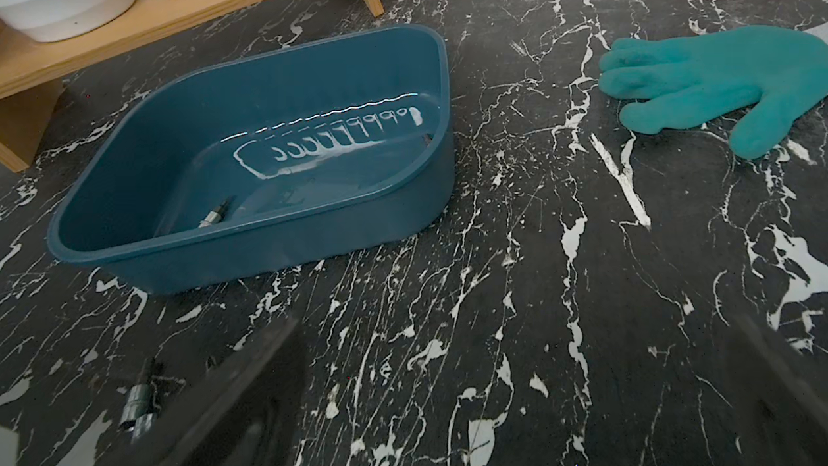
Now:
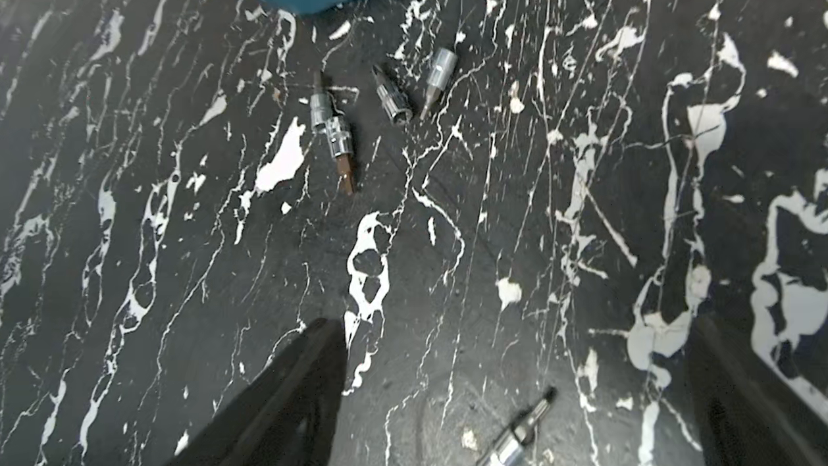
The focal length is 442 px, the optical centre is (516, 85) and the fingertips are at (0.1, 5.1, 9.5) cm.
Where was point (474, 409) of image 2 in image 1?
out of view
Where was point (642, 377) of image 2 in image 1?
out of view
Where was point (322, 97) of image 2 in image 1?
[144, 389]
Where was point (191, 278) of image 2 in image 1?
out of view
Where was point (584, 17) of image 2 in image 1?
[405, 326]
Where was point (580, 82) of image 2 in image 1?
[390, 390]
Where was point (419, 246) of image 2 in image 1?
out of view
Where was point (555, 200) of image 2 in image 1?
out of view
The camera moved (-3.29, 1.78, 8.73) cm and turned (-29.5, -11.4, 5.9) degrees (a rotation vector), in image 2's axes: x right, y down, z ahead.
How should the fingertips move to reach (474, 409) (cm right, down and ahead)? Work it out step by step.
Same point in image 1: out of view, so can't triangulate
Depth: about 17.0 cm
Right of the camera: about -1.6 cm
Down from the camera: about 11.6 cm
From the fingertips = (right, down, depth) - fingertips = (-1.6, 11.6, 17.0) - (0.1, 5.1, 9.5) = (-1.7, 6.5, 7.5) cm
Between the fingers? no
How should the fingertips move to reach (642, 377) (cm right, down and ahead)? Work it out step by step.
Same point in image 1: out of view, so can't triangulate
Depth: about 15.4 cm
Right of the camera: about 4.4 cm
Down from the camera: about 9.5 cm
From the fingertips = (right, down, depth) - fingertips = (4.4, 9.5, 15.4) - (0.1, 5.1, 9.5) = (4.3, 4.4, 5.9) cm
Between the fingers? no
